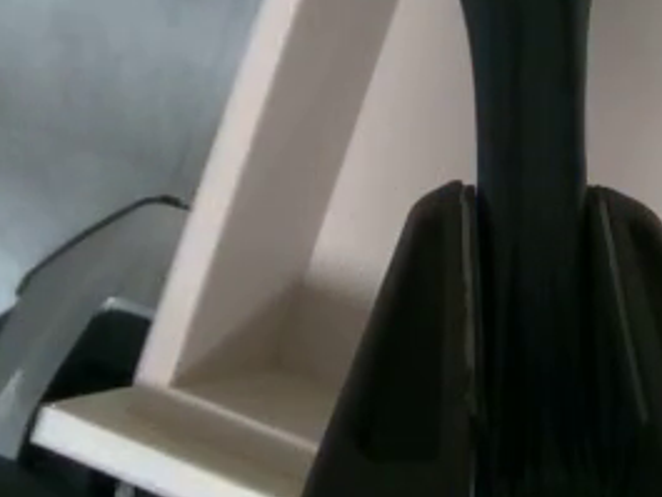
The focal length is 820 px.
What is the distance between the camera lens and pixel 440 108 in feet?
1.713

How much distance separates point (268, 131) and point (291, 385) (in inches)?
6.46

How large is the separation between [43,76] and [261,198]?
30.01 inches

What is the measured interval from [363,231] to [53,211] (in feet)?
2.232

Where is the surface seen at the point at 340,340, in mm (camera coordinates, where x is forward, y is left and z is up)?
(527, -8, -59)

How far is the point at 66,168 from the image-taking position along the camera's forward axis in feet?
3.614

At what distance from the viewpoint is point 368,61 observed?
517 mm

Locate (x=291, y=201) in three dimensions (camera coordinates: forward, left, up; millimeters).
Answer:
(483, 21, 28)

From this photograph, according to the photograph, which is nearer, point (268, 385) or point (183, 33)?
point (268, 385)

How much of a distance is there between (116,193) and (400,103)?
631 millimetres

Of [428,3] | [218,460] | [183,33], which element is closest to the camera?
[218,460]

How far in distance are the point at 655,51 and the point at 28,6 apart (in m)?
0.887

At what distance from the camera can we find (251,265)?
46.4 cm

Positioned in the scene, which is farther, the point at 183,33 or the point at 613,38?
the point at 183,33

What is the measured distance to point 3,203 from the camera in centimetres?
112.9

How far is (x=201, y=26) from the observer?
1.045m

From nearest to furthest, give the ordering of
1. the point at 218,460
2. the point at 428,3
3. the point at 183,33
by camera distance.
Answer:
the point at 218,460 → the point at 428,3 → the point at 183,33

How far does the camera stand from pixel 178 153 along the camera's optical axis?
3.455 ft

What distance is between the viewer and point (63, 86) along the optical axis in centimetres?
110.3

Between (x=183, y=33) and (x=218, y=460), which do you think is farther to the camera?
(x=183, y=33)

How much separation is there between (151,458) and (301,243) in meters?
0.174

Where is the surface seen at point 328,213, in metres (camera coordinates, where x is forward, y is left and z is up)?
(0.540, 0.000, 0.023)

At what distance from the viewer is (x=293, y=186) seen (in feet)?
1.577
